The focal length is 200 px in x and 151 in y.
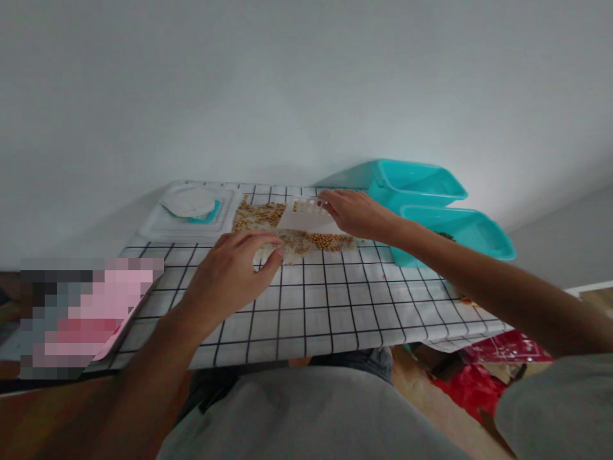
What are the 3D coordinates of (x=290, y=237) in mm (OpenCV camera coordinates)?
(-29, 18, 390)

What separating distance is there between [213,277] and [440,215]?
1.459 feet

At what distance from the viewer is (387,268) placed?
14.70 inches

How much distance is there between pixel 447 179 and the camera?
0.428 metres

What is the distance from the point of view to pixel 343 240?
0.403 m

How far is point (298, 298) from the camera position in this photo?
1.073ft

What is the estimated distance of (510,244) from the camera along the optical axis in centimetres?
30.9

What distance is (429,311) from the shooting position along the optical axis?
0.318m

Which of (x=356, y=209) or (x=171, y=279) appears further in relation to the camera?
(x=171, y=279)

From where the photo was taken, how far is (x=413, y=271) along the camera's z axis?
369mm

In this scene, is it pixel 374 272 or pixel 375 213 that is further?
pixel 374 272

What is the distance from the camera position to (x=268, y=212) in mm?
428

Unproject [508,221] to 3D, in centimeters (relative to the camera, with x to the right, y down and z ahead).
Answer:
(78.2, -4.3, 69.5)

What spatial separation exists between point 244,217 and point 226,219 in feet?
0.117

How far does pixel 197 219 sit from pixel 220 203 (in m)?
0.066

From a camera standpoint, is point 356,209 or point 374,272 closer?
point 356,209

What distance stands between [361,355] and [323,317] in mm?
242

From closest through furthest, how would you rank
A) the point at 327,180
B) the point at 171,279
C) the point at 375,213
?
the point at 375,213 → the point at 171,279 → the point at 327,180

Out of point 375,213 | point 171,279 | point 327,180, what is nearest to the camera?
point 375,213

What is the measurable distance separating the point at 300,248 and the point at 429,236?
0.231 meters

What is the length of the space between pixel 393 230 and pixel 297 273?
20.1cm

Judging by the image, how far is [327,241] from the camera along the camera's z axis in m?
0.399

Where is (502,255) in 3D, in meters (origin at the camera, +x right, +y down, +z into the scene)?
(0.342, 0.058, 0.314)
